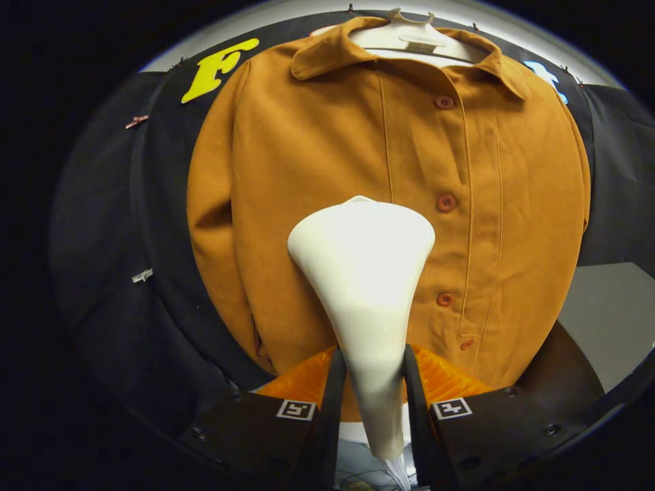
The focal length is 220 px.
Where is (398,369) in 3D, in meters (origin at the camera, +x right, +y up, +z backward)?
(0.038, -0.085, -0.108)

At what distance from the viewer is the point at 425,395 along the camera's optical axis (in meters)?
0.068

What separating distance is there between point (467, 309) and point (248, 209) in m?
0.218

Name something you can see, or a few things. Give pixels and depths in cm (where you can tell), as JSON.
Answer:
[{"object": "white steamer", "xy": [363, 273], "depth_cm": 13.3}, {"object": "orange shirt", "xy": [316, 151], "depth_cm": 15.3}, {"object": "hanger", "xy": [411, 37]}]

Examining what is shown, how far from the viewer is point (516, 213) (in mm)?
138

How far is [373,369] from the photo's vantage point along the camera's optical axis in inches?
4.25

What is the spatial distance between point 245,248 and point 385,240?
113mm

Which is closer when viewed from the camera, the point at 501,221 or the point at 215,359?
the point at 501,221

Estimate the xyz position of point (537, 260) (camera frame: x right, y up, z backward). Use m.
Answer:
(0.197, -0.015, -0.143)

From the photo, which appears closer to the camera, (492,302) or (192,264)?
(492,302)

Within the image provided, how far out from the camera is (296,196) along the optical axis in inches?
6.46

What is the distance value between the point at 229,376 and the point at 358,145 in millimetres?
1005

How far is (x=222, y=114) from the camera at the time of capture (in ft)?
0.505

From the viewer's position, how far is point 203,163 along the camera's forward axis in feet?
0.532

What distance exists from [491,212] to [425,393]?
0.523 ft

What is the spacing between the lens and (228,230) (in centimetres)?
18.3

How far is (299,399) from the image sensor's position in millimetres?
74
